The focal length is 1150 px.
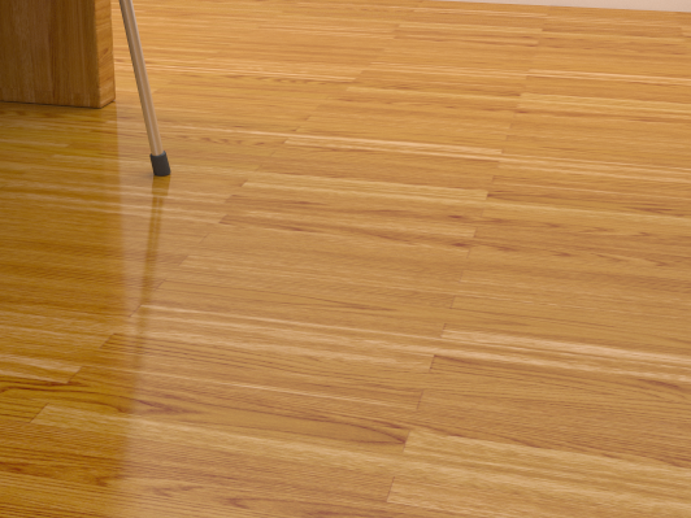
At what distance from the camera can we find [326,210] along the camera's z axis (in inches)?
41.8

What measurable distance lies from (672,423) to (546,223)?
359 millimetres

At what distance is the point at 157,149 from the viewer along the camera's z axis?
1.14 meters

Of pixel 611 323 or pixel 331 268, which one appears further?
pixel 331 268

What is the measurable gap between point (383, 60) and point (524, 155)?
0.50 m

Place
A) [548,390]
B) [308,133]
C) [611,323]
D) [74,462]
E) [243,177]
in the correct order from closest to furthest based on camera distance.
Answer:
[74,462]
[548,390]
[611,323]
[243,177]
[308,133]

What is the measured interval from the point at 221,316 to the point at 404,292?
146 millimetres

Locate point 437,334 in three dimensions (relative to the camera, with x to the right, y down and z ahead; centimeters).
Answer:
(6, 5, 82)

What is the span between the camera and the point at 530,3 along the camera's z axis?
2180 mm

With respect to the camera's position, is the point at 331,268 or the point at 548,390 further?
the point at 331,268

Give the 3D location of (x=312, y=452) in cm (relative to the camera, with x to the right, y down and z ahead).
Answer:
(-2, 11, 67)

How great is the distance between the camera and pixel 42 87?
140cm

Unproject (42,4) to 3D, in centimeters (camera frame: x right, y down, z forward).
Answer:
(-36, -30, 136)

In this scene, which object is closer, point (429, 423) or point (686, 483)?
point (686, 483)

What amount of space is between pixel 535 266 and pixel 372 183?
0.25 m

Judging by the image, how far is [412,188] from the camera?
3.71 feet

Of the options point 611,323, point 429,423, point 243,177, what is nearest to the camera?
point 429,423

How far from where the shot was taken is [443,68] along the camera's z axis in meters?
1.65

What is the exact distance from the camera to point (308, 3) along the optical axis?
7.09 feet

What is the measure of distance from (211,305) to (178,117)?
1.84 feet

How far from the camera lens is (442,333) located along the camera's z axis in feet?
2.70

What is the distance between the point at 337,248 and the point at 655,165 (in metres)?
0.42

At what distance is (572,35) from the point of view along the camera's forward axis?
1897 mm
